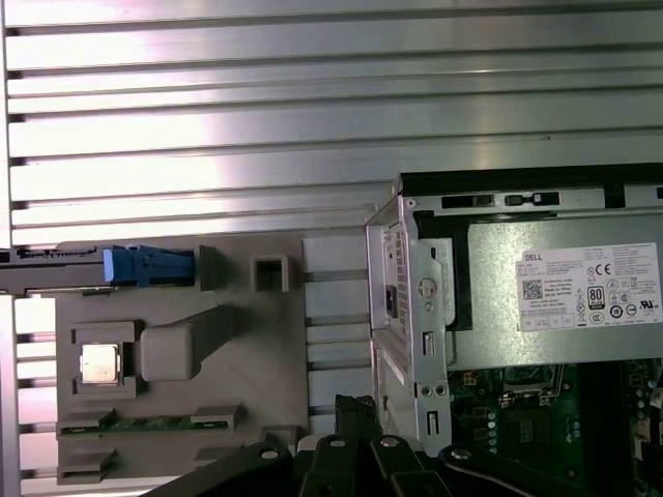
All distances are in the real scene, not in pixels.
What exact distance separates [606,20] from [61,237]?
0.542 metres

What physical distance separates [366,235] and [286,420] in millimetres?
178

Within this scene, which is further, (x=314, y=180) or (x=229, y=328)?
(x=314, y=180)

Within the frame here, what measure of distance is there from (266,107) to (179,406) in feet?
0.911

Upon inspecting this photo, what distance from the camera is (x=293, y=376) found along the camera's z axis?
0.360m

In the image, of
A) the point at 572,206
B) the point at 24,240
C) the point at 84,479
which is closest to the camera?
the point at 572,206

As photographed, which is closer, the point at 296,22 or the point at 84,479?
the point at 84,479

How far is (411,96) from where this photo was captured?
37.6 centimetres

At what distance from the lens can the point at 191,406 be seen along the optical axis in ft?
1.168

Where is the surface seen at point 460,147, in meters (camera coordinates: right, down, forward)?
(0.118, -0.097, 0.375)

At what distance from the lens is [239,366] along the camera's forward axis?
1.177 ft

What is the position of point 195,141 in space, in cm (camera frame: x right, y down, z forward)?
(-12.4, -10.1, 37.0)

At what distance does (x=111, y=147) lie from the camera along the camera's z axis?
0.368 m

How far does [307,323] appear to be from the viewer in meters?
0.367

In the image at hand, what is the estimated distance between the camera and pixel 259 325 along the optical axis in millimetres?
361

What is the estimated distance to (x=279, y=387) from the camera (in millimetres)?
359

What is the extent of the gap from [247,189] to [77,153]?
0.519ft

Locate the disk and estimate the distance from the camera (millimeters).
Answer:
(146, 265), 239 millimeters
